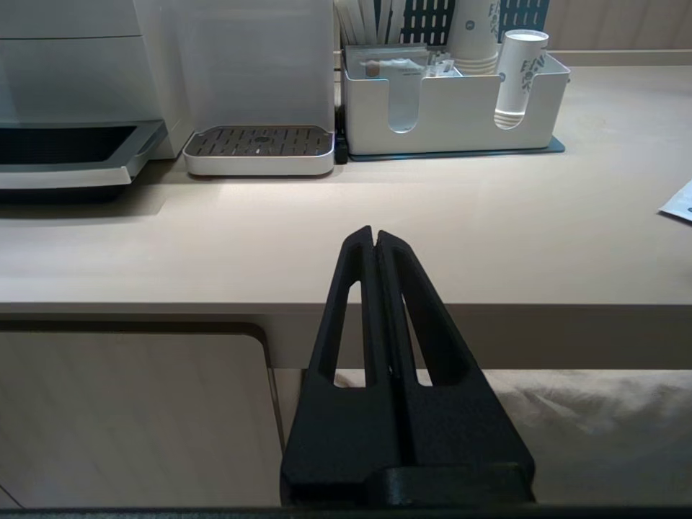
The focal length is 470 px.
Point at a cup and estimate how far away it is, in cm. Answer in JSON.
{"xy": [521, 63], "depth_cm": 57.2}
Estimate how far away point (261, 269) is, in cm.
45.0
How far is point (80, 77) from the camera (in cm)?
54.9
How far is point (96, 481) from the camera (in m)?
0.633
